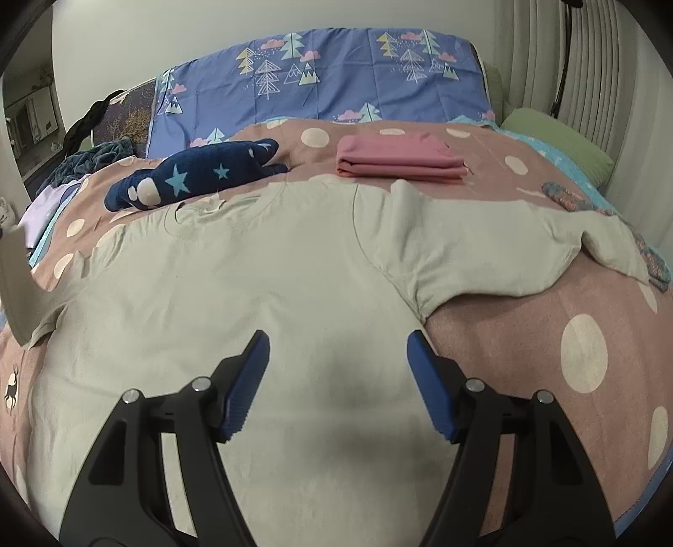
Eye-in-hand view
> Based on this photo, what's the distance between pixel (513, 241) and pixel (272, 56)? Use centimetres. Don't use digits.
One hundred seven centimetres.
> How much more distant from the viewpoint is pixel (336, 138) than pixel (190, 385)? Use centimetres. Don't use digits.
Fifty centimetres.
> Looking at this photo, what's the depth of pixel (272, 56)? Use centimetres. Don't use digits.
Seventy-six centimetres.
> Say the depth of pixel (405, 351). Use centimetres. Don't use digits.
Sixteen centimetres.
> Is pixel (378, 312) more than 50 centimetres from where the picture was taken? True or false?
False.
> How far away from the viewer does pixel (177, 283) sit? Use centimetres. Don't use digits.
Twenty-three centimetres.
